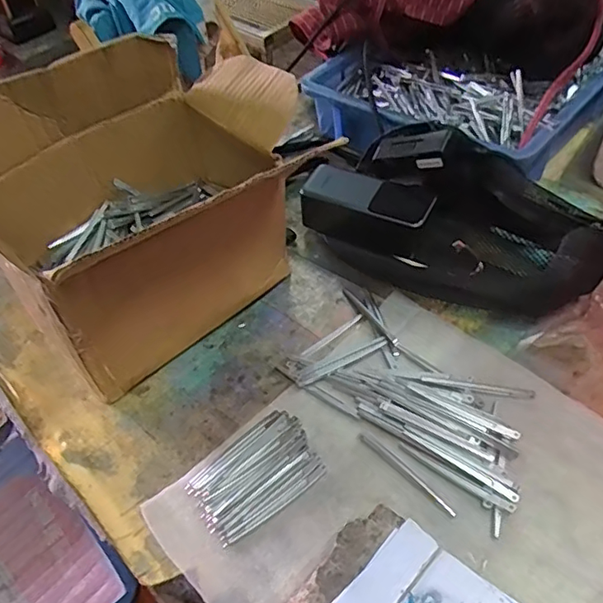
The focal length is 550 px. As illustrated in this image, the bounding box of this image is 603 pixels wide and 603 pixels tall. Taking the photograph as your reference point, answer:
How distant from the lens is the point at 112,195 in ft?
1.67

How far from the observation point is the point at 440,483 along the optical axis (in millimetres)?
406

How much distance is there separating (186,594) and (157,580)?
0.073 ft

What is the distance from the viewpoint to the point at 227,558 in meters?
0.38

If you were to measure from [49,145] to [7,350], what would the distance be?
19.7cm

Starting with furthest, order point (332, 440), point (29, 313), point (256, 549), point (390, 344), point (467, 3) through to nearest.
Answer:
point (467, 3) → point (29, 313) → point (390, 344) → point (332, 440) → point (256, 549)

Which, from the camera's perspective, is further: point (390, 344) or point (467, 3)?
point (467, 3)

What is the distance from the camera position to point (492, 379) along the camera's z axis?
0.46 m

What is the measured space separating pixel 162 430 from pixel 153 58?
1.041ft

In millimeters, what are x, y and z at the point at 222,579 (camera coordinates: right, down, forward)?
(-53, 187, 364)

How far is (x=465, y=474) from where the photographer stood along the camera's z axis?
407mm

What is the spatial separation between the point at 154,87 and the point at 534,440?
0.43 metres

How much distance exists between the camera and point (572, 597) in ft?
1.16

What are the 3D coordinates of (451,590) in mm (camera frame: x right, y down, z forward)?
(87, 169, 323)

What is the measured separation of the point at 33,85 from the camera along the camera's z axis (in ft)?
1.35

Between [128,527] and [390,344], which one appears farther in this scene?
[390,344]

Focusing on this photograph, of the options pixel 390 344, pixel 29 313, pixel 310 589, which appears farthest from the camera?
pixel 29 313

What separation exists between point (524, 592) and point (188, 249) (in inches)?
12.66

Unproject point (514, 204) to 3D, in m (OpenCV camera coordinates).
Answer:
(0.193, -0.088, 0.515)

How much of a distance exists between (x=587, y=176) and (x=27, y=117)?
553 mm

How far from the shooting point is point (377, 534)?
0.35 metres

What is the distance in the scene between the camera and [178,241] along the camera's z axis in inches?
15.36

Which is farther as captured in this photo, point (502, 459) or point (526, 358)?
point (526, 358)
